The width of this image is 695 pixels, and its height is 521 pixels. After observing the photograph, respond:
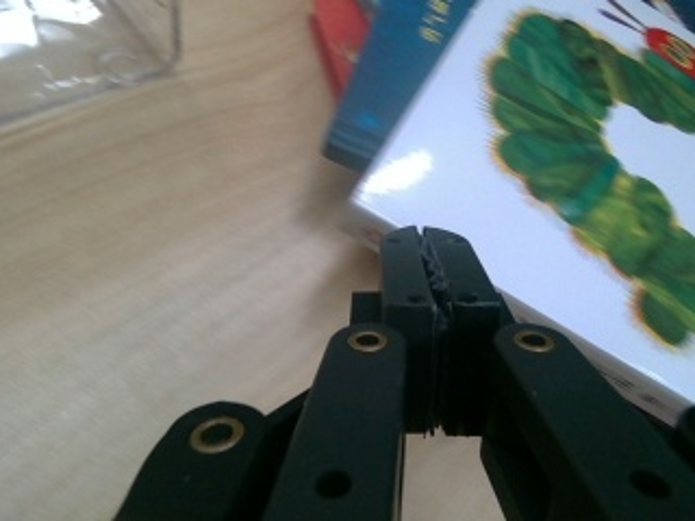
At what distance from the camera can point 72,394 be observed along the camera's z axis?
127 millimetres

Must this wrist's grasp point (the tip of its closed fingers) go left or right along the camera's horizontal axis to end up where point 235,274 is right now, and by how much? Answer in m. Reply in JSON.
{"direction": "left", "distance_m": 0.051}

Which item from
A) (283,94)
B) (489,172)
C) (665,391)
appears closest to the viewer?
(665,391)

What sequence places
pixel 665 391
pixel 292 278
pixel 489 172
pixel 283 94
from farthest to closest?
1. pixel 283 94
2. pixel 292 278
3. pixel 489 172
4. pixel 665 391

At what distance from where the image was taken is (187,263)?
0.148 m

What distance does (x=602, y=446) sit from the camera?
0.166 ft

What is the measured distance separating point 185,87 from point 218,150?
0.030 m

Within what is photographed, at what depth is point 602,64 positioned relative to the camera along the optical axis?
6.81 inches

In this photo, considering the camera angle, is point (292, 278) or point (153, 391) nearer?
point (153, 391)

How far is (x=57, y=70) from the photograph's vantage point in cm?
16.6

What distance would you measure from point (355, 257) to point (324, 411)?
10.6 centimetres

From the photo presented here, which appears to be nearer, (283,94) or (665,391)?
(665,391)

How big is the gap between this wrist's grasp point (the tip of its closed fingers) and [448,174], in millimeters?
30

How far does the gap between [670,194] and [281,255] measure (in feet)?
0.430

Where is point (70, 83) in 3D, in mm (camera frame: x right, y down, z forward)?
(-94, -60, 165)

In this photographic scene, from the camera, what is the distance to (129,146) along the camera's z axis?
160mm

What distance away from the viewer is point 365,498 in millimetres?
46

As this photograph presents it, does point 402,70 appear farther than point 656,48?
No

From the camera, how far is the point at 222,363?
0.138 meters

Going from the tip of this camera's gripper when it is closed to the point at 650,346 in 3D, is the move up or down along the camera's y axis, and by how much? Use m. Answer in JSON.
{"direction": "down", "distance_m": 0.019}

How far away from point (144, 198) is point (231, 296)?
4.3 centimetres

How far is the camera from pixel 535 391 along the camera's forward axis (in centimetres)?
6.0

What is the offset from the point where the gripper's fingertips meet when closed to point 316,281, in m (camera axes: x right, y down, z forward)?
(-0.026, 0.005, 0.045)

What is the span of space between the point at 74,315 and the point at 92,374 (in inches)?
0.69

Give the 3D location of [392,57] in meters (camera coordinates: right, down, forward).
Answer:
(0.016, -0.072, 0.167)

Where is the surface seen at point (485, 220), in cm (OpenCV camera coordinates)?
(3.5, -1.0, 11.9)

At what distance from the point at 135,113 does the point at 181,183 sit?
0.032 metres
